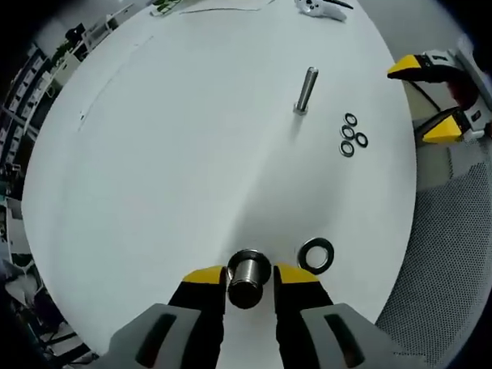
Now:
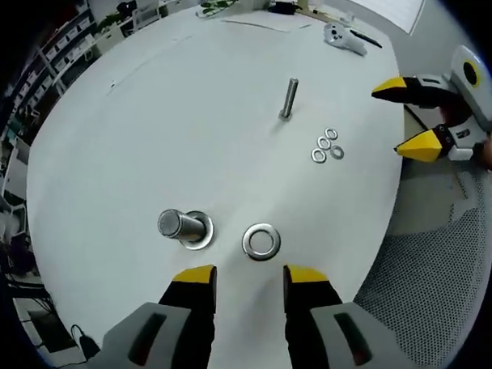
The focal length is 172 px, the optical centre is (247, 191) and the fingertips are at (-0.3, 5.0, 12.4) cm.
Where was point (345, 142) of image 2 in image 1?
[365, 126]
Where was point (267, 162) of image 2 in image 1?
[299, 168]
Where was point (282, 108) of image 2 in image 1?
[296, 100]
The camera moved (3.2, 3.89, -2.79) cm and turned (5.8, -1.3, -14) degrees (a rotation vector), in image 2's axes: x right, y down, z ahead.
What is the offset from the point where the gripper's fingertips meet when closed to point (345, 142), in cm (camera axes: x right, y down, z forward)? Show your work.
Match in image 1: (365, 126)
Lens distortion: too large to triangulate
Depth by eye ~ 19.1 cm
Right of the camera ~ 12.9 cm
Down from the camera ~ -6.4 cm
From the fingertips = (right, down, depth) - fingertips = (12.9, -6.4, 19.1) - (-0.3, 5.0, 12.4) = (13.2, -11.4, 6.7) cm
Would the fingertips close on that exact spot? no
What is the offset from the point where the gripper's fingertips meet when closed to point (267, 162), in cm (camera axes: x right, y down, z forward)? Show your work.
Match in image 1: (299, 168)
Lens distortion: small
Without the rotation = (299, 168) rotated by (-5.8, 1.3, 14) degrees = (305, 199)
Shift in x = 305 - 267 = 38 px
Pixels from centre = 305 - 247 = 58 px
Depth = (focal length * move right - pixels from centre * move ahead) / shift = (172 * 3.2 - 58 * (-2.79)) / 38 = (550.4 - (-161.82)) / 38 = 712.22 / 38 = 18.7 cm
Right of the camera = (x - centre x) * depth / focal length = (267 - 247) * 18.7 / 172 = 2.2 cm
Down from the camera = (y - centre y) * depth / focal length = (162 - 191) * 18.7 / 172 = -3.2 cm
From the fingertips = (right, down, depth) - fingertips = (2.2, -3.2, 18.7) - (-0.3, 5.0, 12.4) = (2.5, -8.2, 6.3) cm
Would the fingertips close on that exact spot? no
